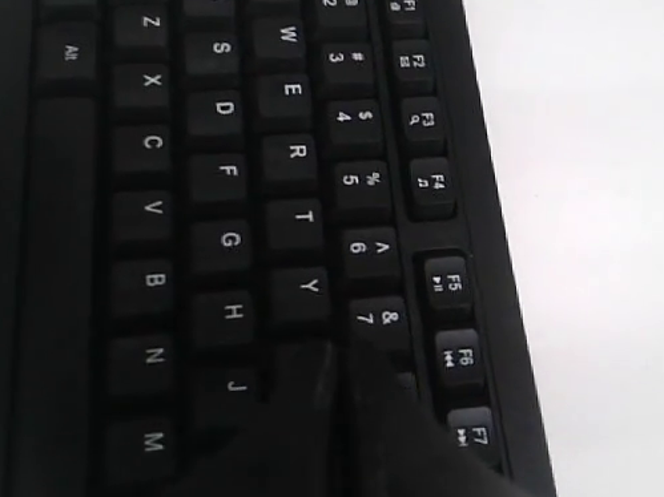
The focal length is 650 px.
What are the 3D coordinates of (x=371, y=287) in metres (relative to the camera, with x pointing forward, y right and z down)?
(0.167, 0.010, 0.010)

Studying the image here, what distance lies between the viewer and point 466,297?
0.547ft

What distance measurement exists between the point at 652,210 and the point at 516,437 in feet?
0.319

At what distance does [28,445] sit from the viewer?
0.486ft

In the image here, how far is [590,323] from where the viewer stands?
19.7 centimetres

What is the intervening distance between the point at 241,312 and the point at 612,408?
11.1cm

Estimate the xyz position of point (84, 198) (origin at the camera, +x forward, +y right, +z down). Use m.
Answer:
(0.166, -0.063, -0.013)

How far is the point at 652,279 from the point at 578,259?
2.4 cm

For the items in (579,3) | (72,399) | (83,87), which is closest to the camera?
(72,399)

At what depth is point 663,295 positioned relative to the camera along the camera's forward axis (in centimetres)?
20.3

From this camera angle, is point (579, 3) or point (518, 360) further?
point (579, 3)

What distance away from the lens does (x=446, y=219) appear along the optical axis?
177 millimetres

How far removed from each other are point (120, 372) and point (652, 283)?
0.517 feet

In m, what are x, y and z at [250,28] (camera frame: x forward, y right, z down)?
(0.186, -0.023, -0.063)

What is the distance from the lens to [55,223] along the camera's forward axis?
16.4cm

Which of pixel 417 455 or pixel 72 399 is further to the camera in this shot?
pixel 72 399

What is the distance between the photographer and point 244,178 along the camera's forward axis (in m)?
0.172

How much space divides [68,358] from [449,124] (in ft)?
0.382

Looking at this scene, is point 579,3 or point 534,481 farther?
point 579,3

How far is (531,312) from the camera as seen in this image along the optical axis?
0.637 feet

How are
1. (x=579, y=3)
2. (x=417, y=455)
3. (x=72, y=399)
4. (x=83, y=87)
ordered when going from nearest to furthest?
(x=417, y=455)
(x=72, y=399)
(x=83, y=87)
(x=579, y=3)

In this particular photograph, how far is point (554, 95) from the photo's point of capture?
0.720ft

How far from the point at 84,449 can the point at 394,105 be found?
4.64 inches
